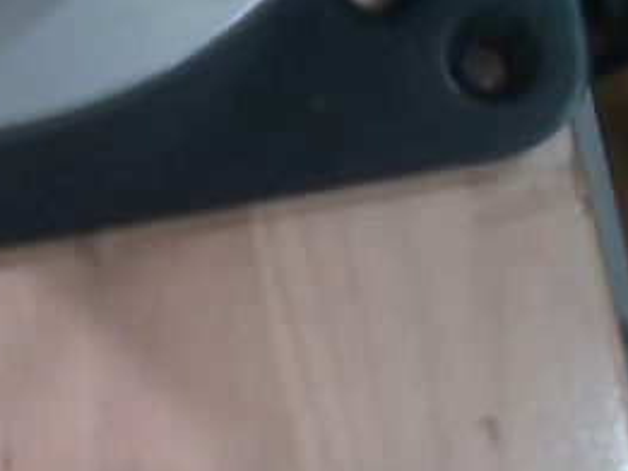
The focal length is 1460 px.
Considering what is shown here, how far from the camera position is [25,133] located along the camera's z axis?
0.16 m

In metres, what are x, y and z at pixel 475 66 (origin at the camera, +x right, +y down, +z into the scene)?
(0.019, -0.020, 0.179)

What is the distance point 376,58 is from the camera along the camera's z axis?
0.569 ft

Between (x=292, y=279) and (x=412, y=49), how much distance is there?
31 millimetres

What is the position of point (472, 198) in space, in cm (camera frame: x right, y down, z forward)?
(1.9, -0.5, 18.2)

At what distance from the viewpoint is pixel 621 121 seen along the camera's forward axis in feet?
2.88

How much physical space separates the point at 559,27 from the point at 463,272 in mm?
31

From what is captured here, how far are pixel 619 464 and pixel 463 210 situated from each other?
0.04 m

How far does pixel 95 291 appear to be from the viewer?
0.569 feet

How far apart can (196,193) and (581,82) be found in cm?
4.7

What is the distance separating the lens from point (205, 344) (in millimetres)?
175

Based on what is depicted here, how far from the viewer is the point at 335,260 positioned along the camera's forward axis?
7.04 inches

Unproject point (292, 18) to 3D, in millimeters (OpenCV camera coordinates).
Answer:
(-2, -24, 166)

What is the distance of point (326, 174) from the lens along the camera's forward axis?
0.563 ft

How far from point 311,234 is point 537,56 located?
0.110ft

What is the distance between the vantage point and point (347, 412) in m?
0.18

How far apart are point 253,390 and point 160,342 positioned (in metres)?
0.01

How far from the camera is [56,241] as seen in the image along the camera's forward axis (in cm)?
17.2
